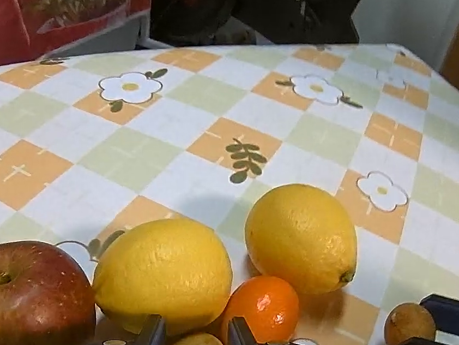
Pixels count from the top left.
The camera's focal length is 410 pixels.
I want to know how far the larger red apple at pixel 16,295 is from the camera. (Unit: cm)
14.7 cm
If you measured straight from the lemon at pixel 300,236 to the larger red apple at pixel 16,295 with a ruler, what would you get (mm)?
130 mm
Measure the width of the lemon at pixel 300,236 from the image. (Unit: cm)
5.7 cm
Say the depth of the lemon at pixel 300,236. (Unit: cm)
19.2 cm
